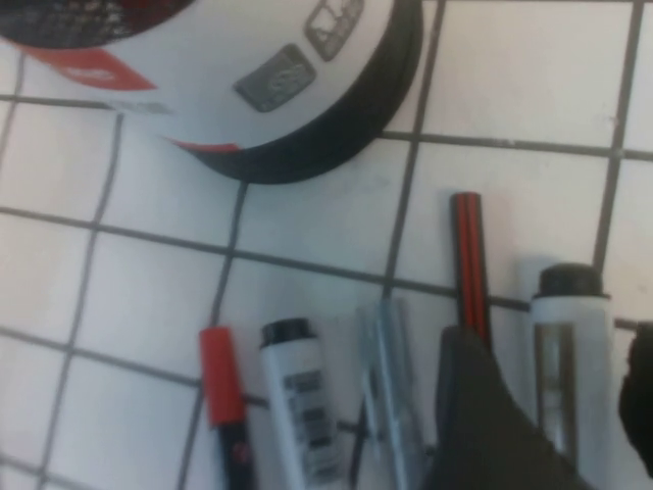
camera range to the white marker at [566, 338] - 0.14 metres
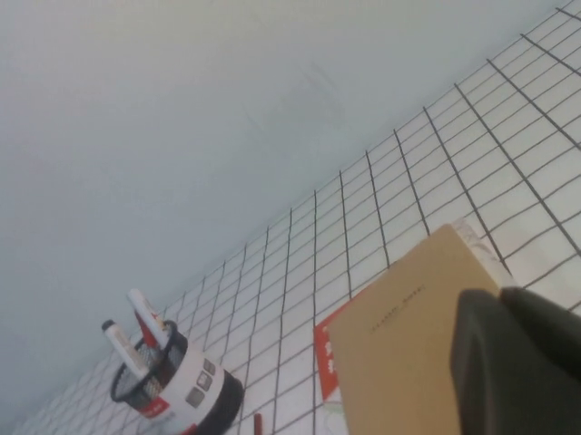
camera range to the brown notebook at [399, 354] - 0.39 metres
